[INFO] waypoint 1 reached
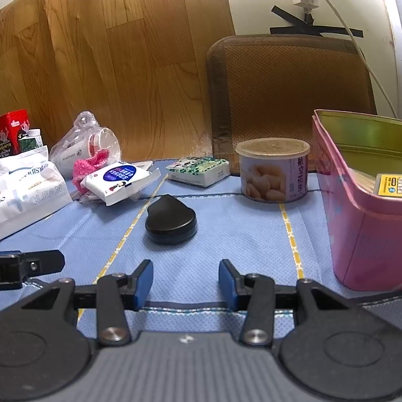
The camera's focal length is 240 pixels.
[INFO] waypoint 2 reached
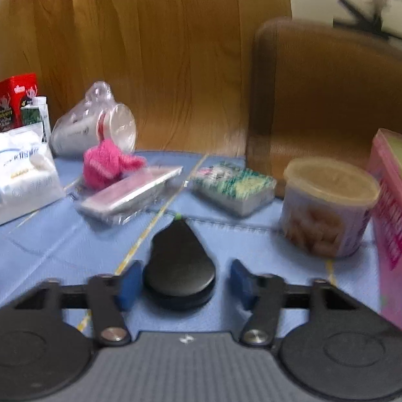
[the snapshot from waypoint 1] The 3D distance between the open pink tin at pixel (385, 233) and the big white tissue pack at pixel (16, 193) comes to 16.0 in.
